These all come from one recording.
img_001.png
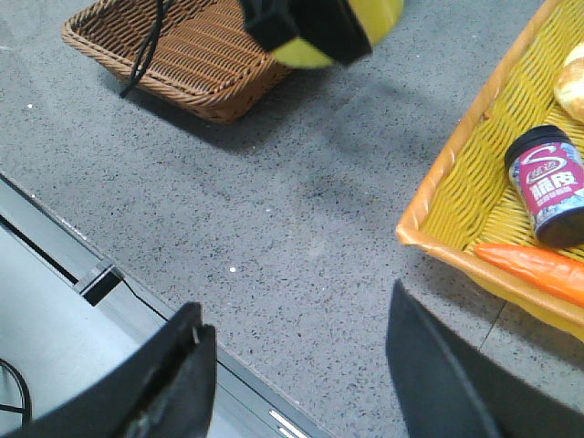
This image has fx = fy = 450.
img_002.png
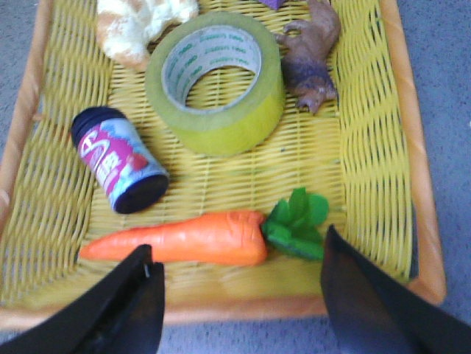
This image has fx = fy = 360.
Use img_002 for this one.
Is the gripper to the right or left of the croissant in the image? right
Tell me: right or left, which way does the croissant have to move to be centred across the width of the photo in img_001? left
